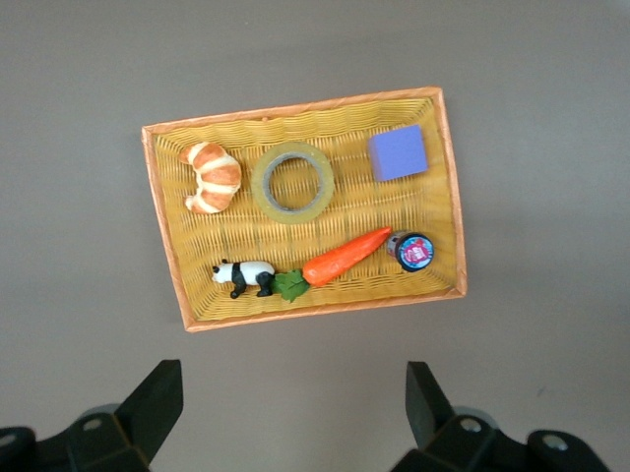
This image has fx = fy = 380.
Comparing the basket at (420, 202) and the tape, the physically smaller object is the tape.
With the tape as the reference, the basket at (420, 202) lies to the right in the picture.
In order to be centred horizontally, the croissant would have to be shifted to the right.
